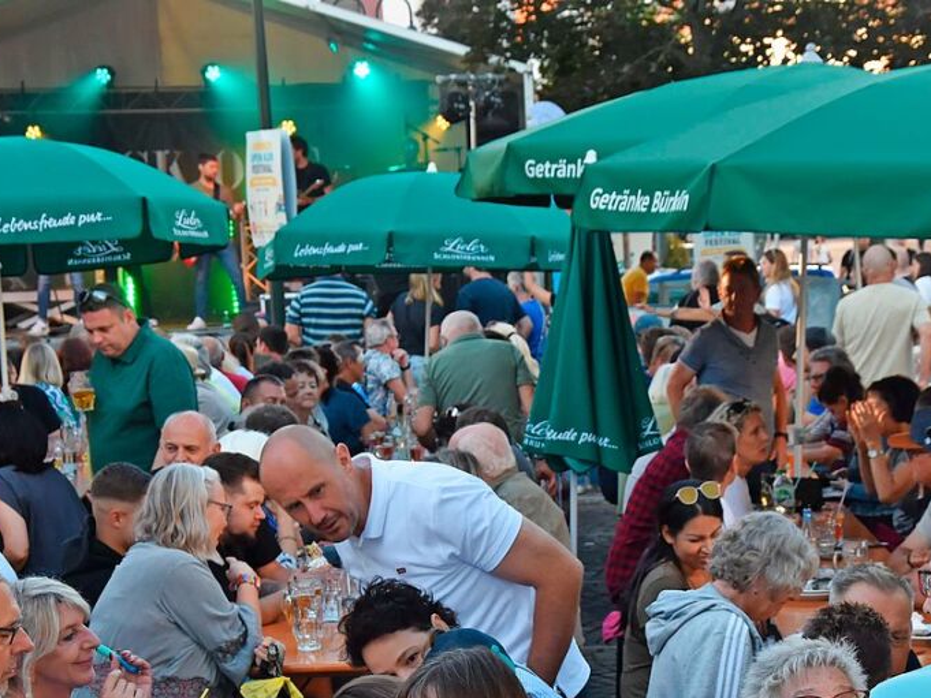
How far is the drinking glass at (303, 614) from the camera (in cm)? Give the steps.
Opposite edges: (305, 574), (305, 654)
True size ≈ 34.3 cm
Size in pixels = 654 - 574 = 80 px
Focal length ≈ 1600 px
Distance from the camera = focal length · true size / size in pixels = 1600 · 34.3 / 80 = 686.0 cm
